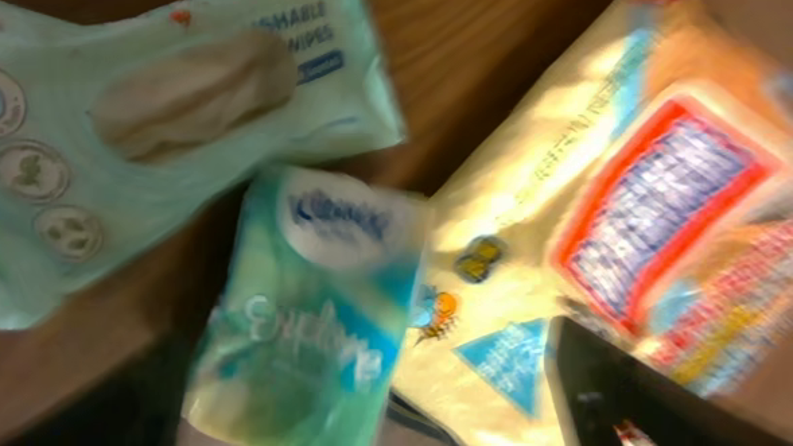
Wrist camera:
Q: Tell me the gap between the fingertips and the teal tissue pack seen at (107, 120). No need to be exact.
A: 0.08 m.
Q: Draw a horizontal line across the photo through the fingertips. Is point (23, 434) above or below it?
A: Below.
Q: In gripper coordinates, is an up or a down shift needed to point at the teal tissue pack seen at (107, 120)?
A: Up.
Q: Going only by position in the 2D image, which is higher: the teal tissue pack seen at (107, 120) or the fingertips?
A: The teal tissue pack seen at (107, 120).
